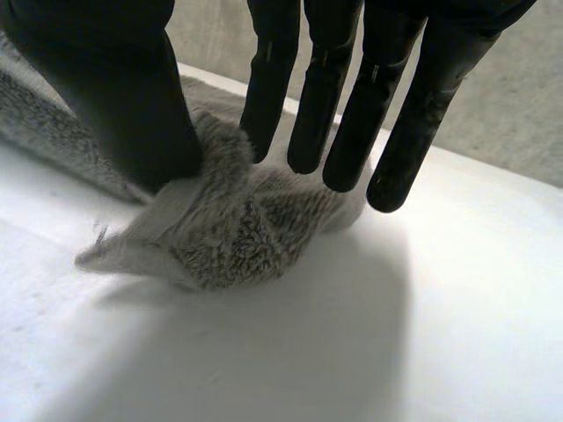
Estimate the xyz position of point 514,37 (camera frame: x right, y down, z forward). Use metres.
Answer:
(0.341, -0.247, 0.496)

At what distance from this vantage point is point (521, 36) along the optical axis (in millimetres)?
493

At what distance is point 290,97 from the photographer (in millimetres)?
619

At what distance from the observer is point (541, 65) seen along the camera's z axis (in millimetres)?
499

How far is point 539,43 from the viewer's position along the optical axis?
1.608ft

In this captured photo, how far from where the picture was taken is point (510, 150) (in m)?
0.549

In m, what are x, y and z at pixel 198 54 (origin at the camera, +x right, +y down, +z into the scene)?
(-0.149, -0.286, 0.643)

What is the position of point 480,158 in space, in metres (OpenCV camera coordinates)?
(0.333, -0.081, 0.566)

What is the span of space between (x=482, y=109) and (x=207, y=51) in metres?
0.481

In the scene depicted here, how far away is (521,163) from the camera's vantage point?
55.1 cm

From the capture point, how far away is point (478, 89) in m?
0.531

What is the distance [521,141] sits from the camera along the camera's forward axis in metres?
0.540

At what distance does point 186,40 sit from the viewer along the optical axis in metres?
0.639
